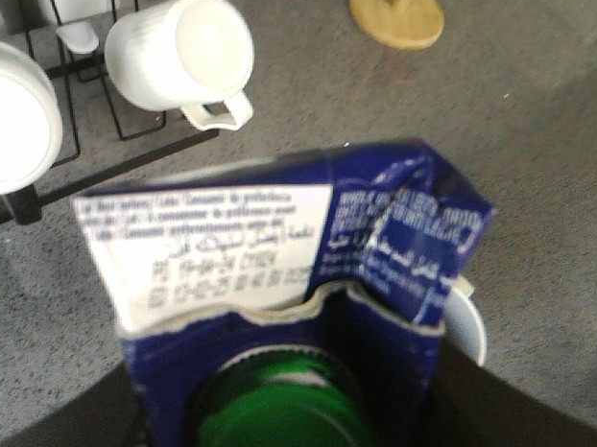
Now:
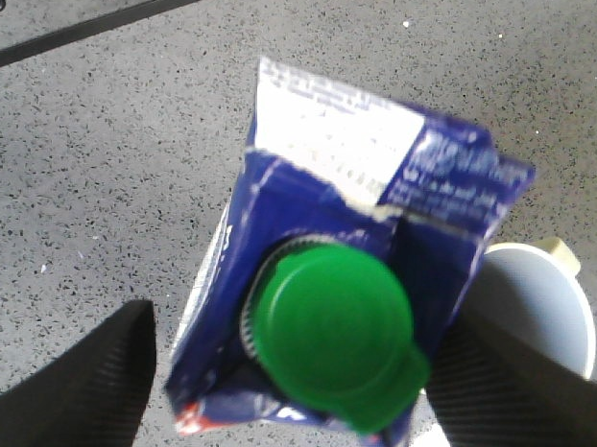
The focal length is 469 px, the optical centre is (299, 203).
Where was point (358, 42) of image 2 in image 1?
hidden
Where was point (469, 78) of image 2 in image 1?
hidden
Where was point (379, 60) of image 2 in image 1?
hidden
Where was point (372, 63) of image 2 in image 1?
hidden
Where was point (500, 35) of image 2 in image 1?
hidden
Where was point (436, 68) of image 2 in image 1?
hidden
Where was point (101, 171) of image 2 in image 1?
hidden
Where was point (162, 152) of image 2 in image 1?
hidden
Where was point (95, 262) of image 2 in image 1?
hidden
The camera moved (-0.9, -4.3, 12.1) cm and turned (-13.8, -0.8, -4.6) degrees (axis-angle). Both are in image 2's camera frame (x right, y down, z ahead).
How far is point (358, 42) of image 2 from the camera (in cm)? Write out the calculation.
In image 1: hidden, so can't triangulate
Depth by eye: about 35.6 cm
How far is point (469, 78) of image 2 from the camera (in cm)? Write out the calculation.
In image 1: hidden, so can't triangulate
Depth by eye: about 36.9 cm
